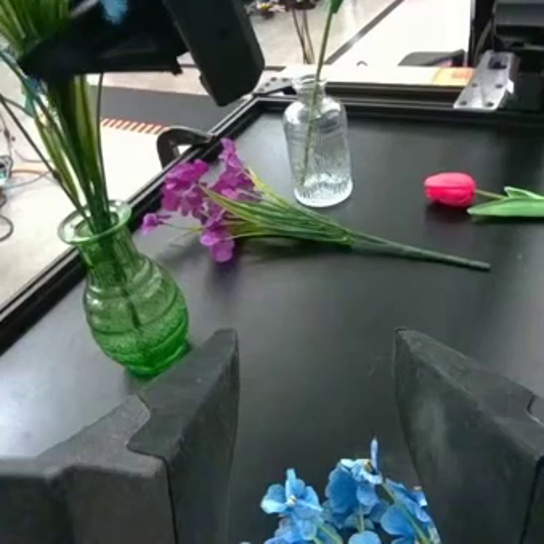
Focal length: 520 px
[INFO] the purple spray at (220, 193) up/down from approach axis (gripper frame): Down 0.06 metres.
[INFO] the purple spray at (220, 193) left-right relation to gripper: Left.
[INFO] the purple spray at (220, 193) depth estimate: 0.54 metres.
